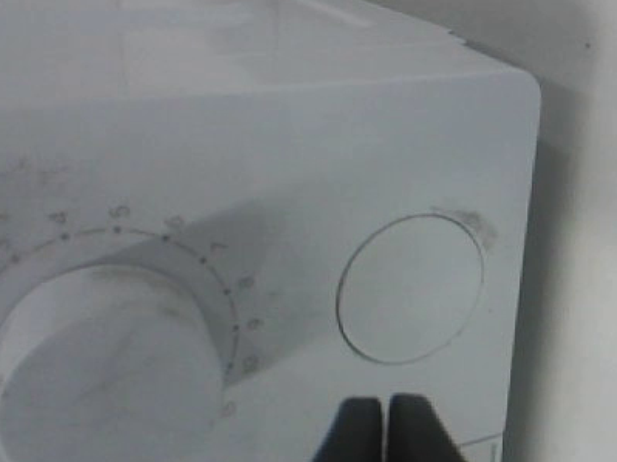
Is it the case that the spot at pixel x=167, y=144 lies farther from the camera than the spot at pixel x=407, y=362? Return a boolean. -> False
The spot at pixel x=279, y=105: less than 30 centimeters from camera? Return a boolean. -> True
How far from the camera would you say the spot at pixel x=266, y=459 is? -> The distance between the camera and the spot at pixel x=266, y=459 comes out to 16.7 centimeters.
